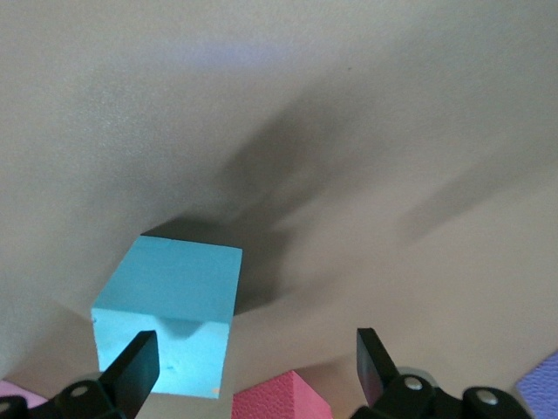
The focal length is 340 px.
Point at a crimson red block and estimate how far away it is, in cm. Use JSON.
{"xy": [280, 397], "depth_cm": 24.8}
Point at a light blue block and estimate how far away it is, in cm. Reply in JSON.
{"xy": [171, 315], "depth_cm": 15.3}
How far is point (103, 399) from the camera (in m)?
0.099
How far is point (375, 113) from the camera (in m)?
0.163
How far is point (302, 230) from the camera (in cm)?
19.6
